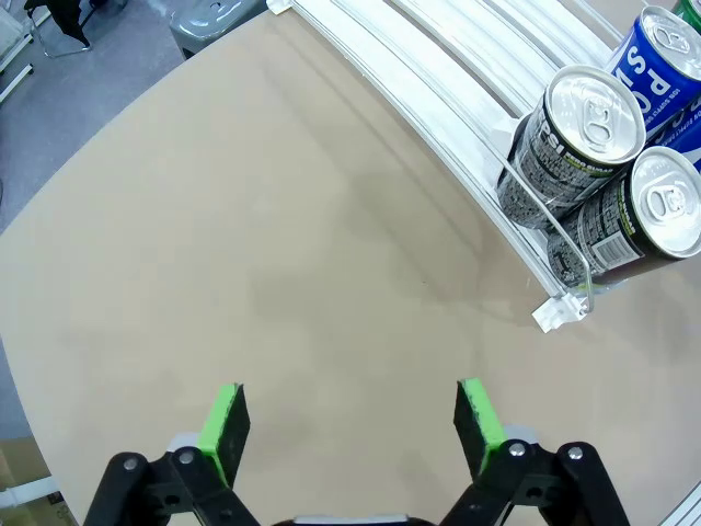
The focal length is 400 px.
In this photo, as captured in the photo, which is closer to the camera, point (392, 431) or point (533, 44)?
point (392, 431)

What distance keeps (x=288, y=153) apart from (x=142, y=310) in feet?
0.554

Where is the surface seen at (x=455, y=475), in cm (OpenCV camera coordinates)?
(7.0, 14.2, 23.6)

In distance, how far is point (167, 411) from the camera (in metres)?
0.266

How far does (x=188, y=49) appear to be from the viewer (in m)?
1.003

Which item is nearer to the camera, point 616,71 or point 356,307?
point 616,71

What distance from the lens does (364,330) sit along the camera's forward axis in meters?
0.261

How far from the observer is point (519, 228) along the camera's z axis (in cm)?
25.1

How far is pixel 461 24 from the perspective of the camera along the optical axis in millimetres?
291

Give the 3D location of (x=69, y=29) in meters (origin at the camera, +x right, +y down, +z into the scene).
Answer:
(-1.386, -1.163, 1.317)

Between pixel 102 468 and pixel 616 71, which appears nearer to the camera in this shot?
pixel 616 71

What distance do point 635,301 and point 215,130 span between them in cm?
35.9

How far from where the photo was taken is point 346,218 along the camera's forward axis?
0.276 m

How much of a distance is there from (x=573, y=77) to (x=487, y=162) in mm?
118

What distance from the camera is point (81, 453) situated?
10.49 inches

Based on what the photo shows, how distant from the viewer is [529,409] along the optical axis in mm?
238

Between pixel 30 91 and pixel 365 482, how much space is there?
2527 mm
